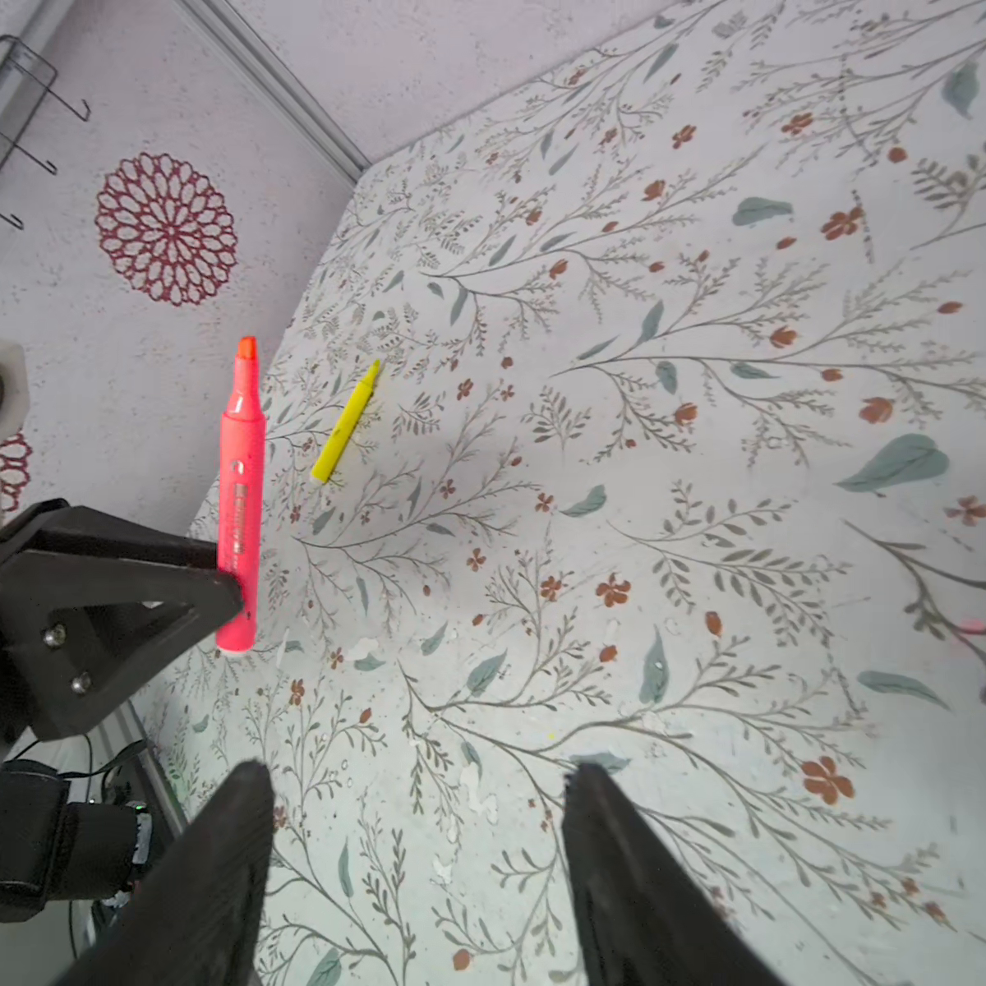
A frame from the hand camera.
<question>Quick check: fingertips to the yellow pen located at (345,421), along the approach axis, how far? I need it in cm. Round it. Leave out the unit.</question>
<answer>42</answer>
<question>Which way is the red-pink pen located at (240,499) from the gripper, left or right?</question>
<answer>left</answer>
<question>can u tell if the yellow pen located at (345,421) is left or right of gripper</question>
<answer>left</answer>
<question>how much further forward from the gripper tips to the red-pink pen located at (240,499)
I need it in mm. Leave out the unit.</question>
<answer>112</answer>
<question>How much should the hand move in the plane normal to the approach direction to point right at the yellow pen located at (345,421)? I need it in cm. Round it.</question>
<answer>6 left; 10 down</answer>
